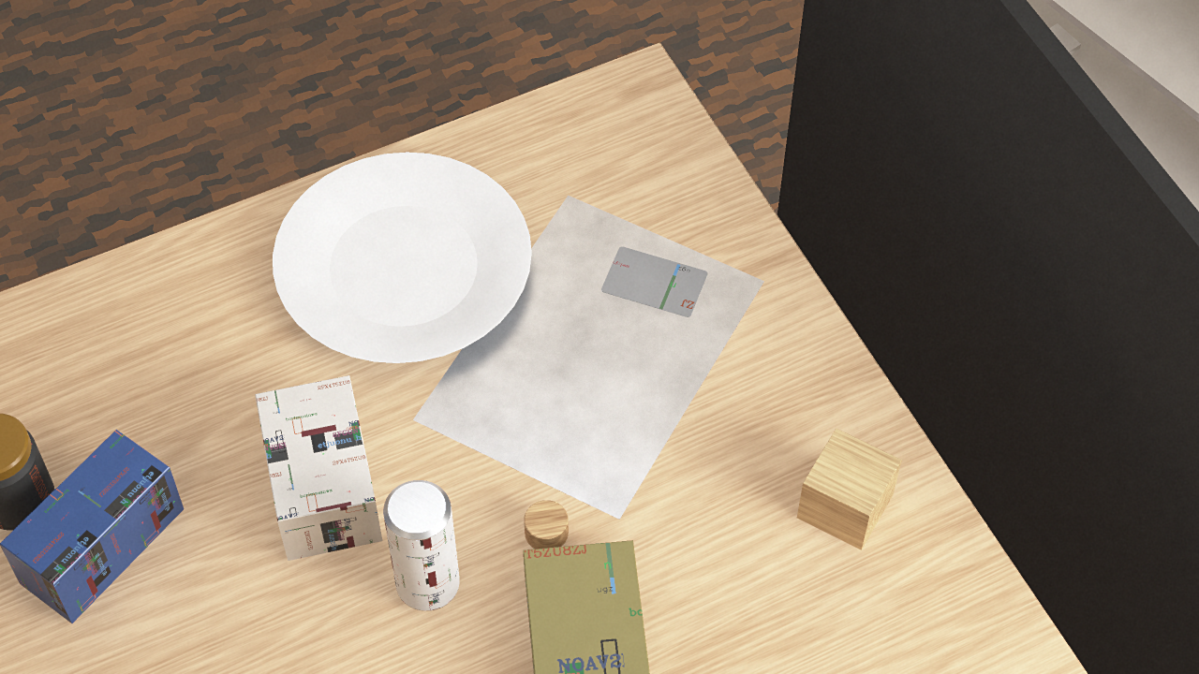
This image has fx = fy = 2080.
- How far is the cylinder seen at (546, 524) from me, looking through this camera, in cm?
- 174 centimetres.
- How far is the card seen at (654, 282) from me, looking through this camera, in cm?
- 190 centimetres.
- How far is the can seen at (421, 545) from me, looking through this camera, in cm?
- 162 centimetres.
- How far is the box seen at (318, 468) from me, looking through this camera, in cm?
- 171 centimetres.
